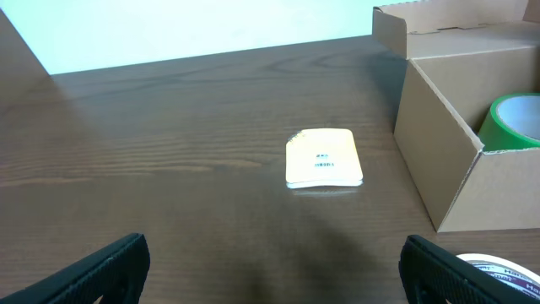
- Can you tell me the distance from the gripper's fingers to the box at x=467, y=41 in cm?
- 33.9 centimeters
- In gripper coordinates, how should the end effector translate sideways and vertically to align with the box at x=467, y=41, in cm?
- right by 21.8 centimeters, up by 5.0 centimeters
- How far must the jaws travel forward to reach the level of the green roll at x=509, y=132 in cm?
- 15.9 centimeters
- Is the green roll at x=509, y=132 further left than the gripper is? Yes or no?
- no
